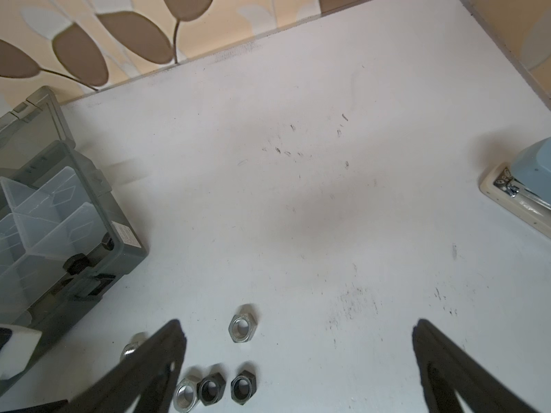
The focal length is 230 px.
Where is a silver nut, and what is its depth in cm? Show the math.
Pixel: (243, 323)
Edges: (228, 327), (256, 327)
Size in pixels = 256 - 228 = 28 px
Actual size ≈ 2.8 cm
Distance from the camera = focal length * actual size / size in pixels = 230 * 2.8 / 28 = 23.0 cm
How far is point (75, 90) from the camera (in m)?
0.43
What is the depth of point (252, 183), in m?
0.30
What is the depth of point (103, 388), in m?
0.06
